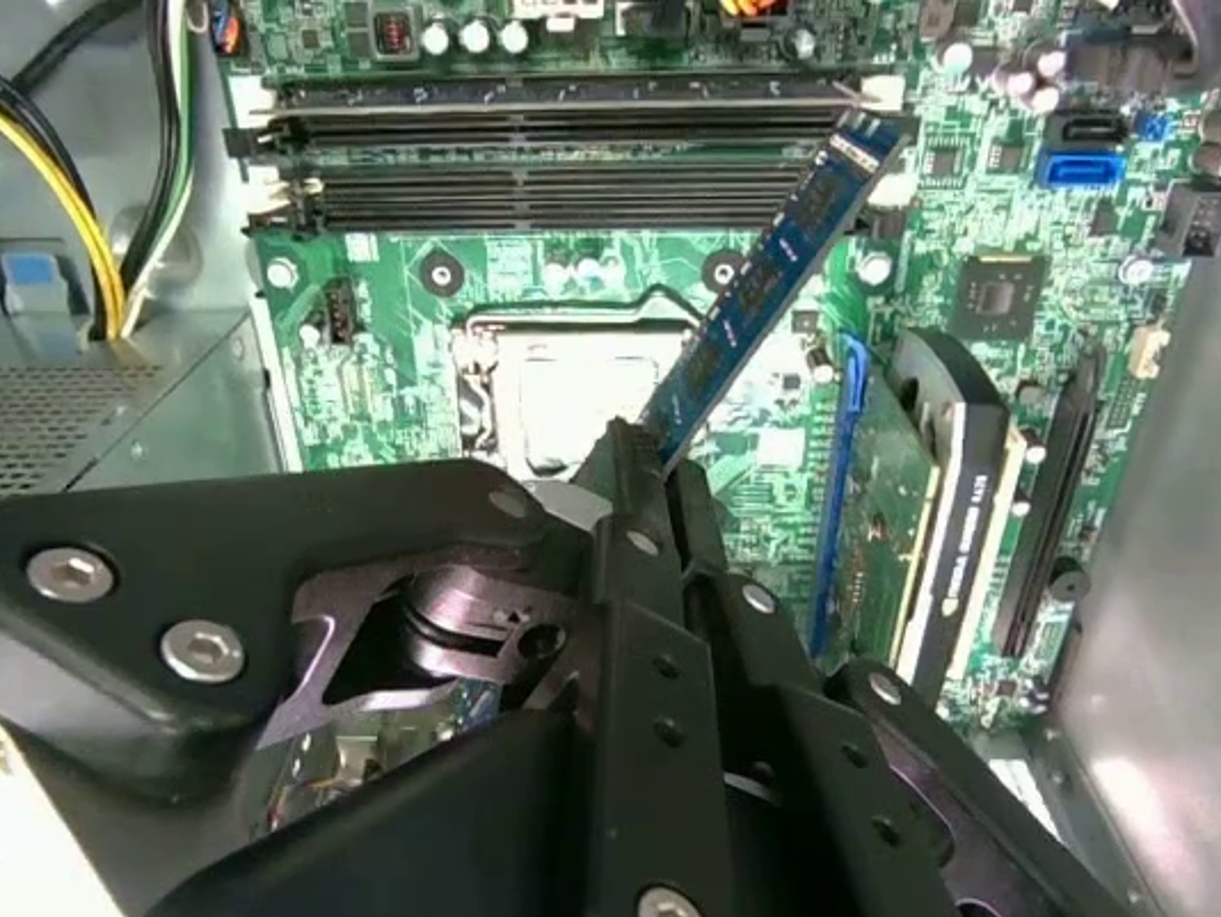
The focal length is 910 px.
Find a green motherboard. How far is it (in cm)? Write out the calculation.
Position in the image: (465, 309)
Opposite edges: (235, 48), (1142, 408)
Apparent span = sqrt((1142 - 235)^2 + (408 - 48)^2) = 976 px
True span: about 25.4 cm
Depth = focal length * true span / apparent span = 910 * 25.4 / 976 = 23.7 cm
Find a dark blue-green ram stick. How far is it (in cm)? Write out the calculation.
Position in the image: (865, 147)
Opposite edges: (657, 435), (882, 121)
Apparent span = sqrt((882 - 657)^2 + (435 - 121)^2) = 386 px
True span: about 6.3 cm
Depth = focal length * true span / apparent span = 910 * 6.3 / 386 = 14.9 cm
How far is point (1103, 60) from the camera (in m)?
0.19
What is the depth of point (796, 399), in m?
0.26
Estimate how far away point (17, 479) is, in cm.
17.9
